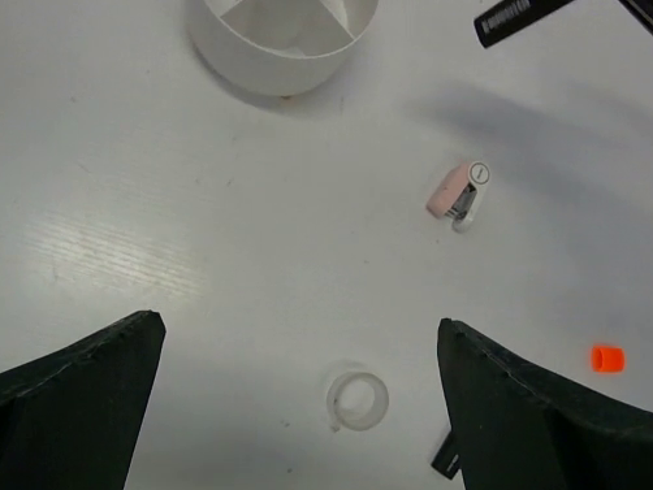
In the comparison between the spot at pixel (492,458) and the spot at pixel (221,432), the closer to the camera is the spot at pixel (492,458).
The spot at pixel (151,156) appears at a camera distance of 43 cm.
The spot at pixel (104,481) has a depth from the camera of 11 cm.
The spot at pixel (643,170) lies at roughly 60 cm from the camera.
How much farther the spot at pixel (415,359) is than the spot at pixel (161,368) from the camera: 7 cm.
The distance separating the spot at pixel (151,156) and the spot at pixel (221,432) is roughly 24 cm.
